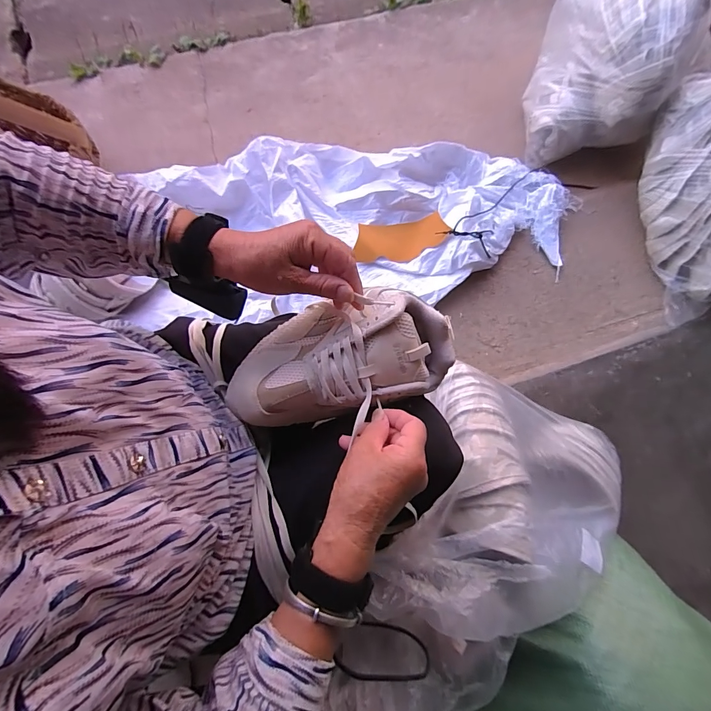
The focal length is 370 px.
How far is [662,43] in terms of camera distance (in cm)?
80.1

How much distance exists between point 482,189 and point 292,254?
80.3 cm

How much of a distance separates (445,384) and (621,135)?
830 millimetres

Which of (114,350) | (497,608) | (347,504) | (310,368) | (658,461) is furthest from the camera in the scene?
(658,461)

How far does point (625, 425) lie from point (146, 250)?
0.960 meters

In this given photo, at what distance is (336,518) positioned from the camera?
0.289 m

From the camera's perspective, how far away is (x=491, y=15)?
3.905 ft

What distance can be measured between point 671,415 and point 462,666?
71.6 centimetres

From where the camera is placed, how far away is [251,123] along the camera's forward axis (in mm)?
1027

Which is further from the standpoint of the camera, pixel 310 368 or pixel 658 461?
pixel 658 461

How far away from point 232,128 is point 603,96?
36.56 inches

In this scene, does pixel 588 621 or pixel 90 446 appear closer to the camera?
pixel 90 446

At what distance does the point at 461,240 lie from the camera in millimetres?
833

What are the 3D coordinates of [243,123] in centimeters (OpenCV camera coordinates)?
(-31.1, -64.3, 103.6)

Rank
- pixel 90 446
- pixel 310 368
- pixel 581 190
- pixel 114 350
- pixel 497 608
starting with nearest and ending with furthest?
pixel 90 446 → pixel 114 350 → pixel 310 368 → pixel 497 608 → pixel 581 190

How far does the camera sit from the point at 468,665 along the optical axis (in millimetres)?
490

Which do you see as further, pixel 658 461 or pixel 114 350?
pixel 658 461

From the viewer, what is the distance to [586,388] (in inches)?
32.50

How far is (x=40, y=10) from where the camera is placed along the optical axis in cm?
114.7

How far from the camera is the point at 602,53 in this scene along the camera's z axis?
869 millimetres

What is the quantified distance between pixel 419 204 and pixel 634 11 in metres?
0.590

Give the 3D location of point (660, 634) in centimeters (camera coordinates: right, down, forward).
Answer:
(42.3, 38.7, 49.8)

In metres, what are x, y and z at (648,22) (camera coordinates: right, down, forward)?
(0.629, -0.712, 0.806)
